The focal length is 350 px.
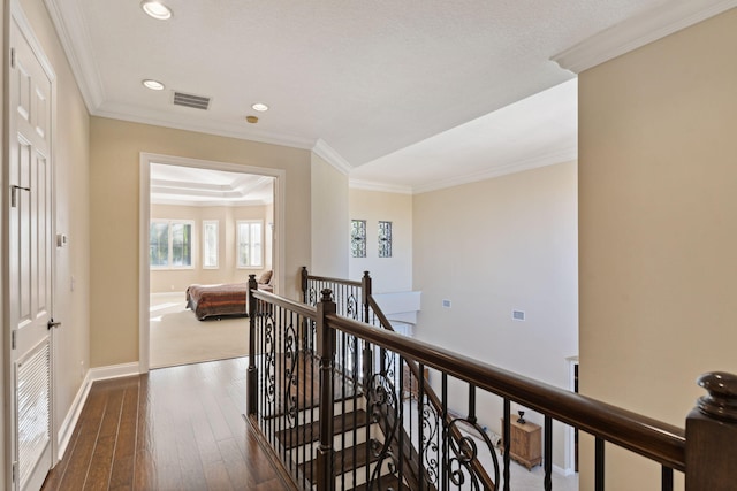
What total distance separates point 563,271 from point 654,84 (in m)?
4.09

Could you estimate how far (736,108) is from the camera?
1781 mm

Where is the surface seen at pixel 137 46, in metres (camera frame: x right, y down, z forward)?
(-1.61, -1.39, 2.47)

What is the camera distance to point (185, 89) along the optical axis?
3.11 metres

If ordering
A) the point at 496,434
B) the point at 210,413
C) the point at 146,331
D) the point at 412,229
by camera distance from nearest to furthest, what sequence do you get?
the point at 210,413 < the point at 146,331 < the point at 496,434 < the point at 412,229

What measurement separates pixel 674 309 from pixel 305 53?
2.84m

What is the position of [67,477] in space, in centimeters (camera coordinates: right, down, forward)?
(-169, 131, 199)

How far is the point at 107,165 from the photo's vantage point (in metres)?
3.45

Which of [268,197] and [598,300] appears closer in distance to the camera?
[598,300]

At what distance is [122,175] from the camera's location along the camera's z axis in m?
3.52

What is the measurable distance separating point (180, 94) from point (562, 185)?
5.45 m

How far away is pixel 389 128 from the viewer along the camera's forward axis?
13.2 feet

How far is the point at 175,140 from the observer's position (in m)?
3.80

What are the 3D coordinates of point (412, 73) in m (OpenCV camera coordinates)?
(0.35, -1.38, 2.82)

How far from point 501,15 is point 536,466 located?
21.6 feet

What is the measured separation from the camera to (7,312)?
1.42 metres

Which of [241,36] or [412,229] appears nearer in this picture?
[241,36]

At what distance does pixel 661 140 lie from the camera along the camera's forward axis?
205 cm

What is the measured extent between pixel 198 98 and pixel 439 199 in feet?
19.0

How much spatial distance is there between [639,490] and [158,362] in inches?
172

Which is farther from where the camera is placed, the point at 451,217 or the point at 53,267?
the point at 451,217

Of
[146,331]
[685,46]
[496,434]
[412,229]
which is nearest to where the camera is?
[685,46]

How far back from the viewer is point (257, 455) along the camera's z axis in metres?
2.25
